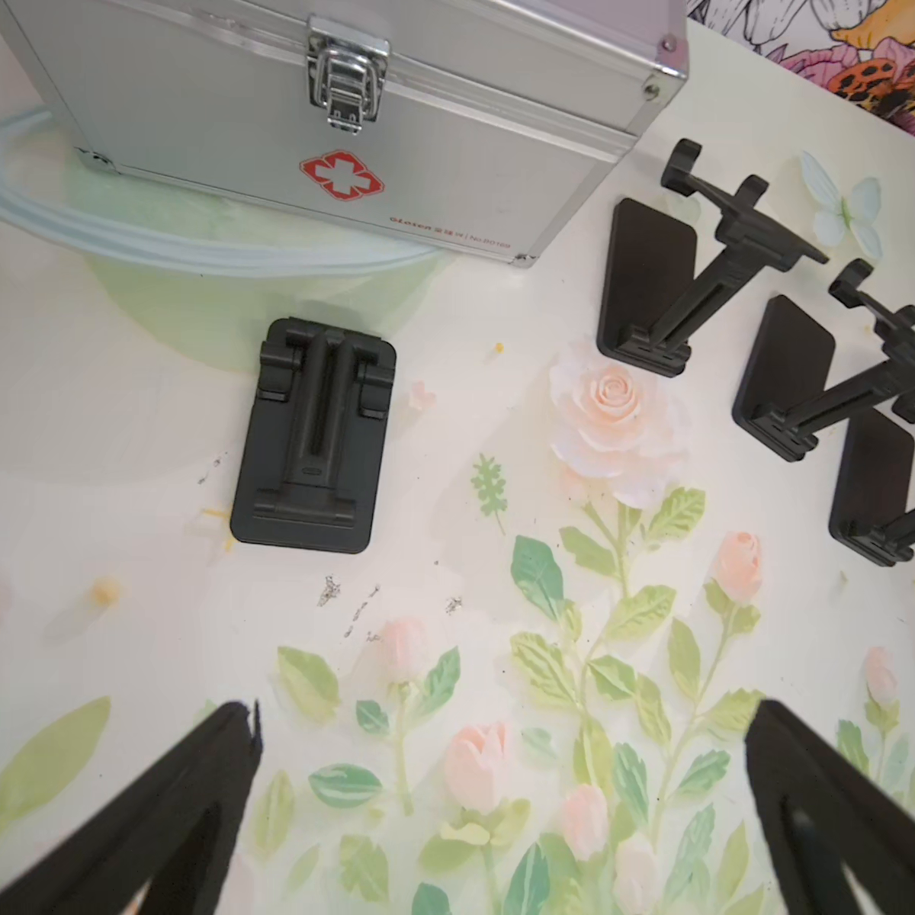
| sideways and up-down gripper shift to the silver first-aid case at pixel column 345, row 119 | left by 0.069 metres, up by 0.104 metres |
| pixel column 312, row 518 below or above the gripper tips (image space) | above |
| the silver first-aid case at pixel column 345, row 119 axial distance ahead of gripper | 0.192 metres |
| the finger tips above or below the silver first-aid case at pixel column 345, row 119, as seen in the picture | below |
